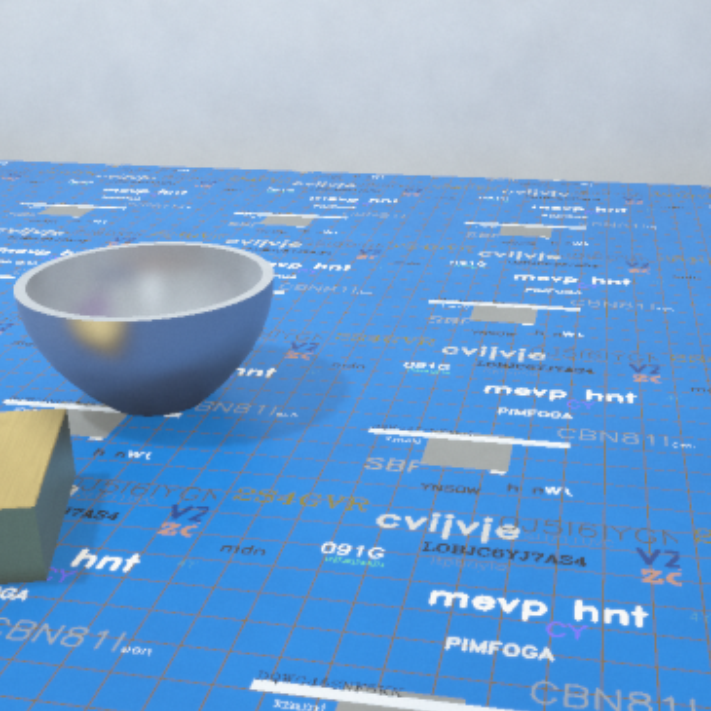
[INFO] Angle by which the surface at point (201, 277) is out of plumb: 16 deg
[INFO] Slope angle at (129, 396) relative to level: 50 deg
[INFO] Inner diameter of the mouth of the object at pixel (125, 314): 10.2 cm
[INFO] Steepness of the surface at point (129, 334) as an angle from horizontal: 84 deg
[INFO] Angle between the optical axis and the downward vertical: 68 deg
